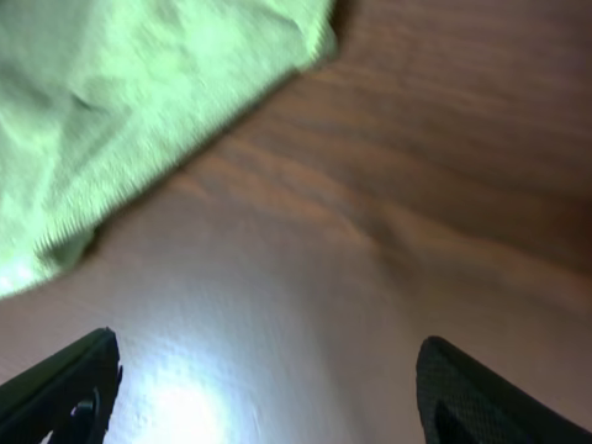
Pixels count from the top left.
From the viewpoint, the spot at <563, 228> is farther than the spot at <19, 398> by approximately 12.8 cm.
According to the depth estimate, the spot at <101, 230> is 22.4 cm from the camera.
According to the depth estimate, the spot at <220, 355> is 20.4 cm from the camera.
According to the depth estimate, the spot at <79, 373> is 7.2 cm from the camera.
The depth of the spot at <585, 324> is 18.0 cm.
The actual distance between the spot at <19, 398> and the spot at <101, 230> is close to 18.2 cm.
